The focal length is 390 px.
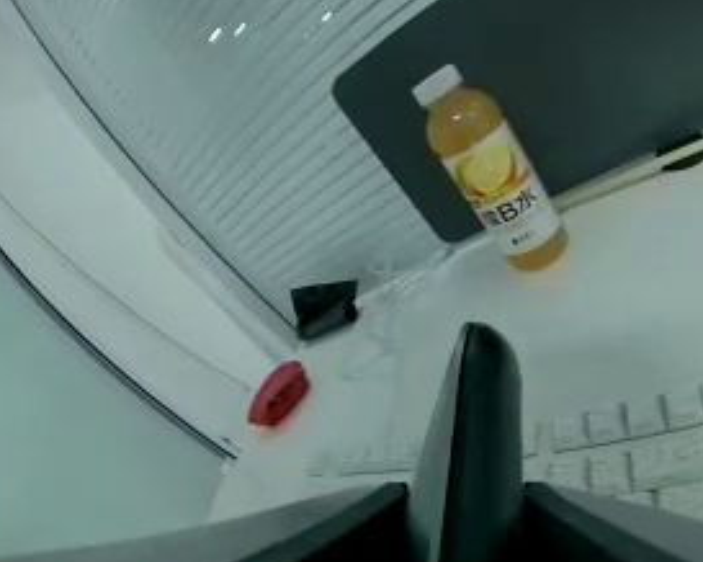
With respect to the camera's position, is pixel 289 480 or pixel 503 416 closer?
pixel 503 416

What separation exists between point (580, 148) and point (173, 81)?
515 mm

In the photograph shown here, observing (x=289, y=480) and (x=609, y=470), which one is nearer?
(x=609, y=470)

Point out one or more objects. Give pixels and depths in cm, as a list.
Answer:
- slim mouse (462, 455): 8.8 cm

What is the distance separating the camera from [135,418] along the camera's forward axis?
48.62 inches

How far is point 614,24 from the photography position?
0.816 feet

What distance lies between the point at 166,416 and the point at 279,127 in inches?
46.25

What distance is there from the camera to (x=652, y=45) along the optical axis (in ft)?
0.794

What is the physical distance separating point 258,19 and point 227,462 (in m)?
1.375

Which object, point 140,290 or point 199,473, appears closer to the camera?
point 199,473

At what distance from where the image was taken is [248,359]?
1.884 m

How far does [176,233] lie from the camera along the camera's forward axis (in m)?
0.669

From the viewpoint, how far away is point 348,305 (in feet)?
1.789

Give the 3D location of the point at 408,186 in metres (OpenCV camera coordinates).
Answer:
(0.060, -0.106, 0.429)

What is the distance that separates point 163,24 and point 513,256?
20.31 inches

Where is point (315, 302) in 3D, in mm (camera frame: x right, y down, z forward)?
(-53, 32, 584)

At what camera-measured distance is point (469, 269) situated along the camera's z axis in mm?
420

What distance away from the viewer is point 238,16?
0.418m
